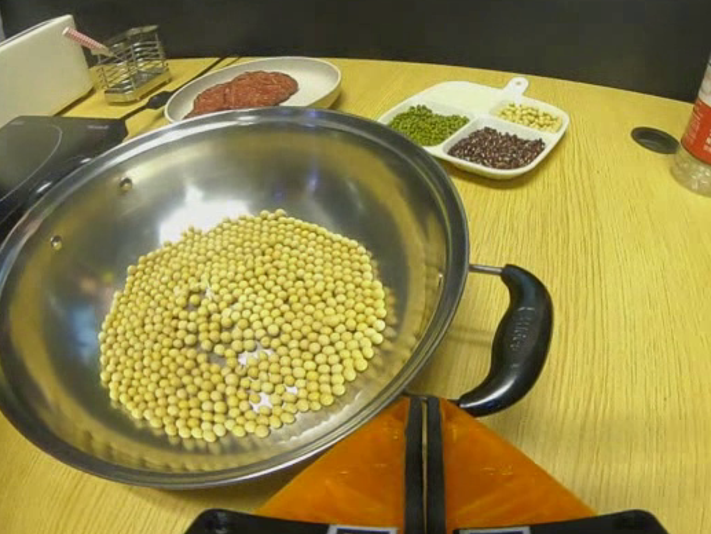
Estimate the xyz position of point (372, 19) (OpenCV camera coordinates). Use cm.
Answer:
(1.1, -39.2, 53.5)

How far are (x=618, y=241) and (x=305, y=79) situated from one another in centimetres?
42.1

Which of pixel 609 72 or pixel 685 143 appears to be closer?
pixel 685 143

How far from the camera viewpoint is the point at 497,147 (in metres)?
0.353

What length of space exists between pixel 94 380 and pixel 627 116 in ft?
1.860

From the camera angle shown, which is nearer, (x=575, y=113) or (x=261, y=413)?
(x=261, y=413)

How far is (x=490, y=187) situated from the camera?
33.6cm

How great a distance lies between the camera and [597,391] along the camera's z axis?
0.648 ft

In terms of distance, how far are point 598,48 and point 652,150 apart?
0.215 metres

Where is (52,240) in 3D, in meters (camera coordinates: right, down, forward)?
(-0.208, -0.013, 0.250)

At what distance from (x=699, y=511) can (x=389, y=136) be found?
294mm

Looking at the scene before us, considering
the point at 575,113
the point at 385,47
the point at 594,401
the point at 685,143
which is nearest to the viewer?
the point at 594,401

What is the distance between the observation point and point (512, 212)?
1.021 ft

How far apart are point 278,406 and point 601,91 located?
544 mm

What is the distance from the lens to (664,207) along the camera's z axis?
0.293 meters

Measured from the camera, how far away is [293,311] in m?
0.245

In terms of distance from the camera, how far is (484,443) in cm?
11.5

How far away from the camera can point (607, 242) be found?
0.898 feet

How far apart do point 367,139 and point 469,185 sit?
0.379ft

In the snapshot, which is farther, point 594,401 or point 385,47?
point 385,47

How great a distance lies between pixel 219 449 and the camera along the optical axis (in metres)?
0.189

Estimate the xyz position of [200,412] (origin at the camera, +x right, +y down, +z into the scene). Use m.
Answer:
(-0.081, 0.084, 0.205)

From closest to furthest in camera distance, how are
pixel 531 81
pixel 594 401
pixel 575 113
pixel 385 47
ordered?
pixel 594 401
pixel 575 113
pixel 531 81
pixel 385 47
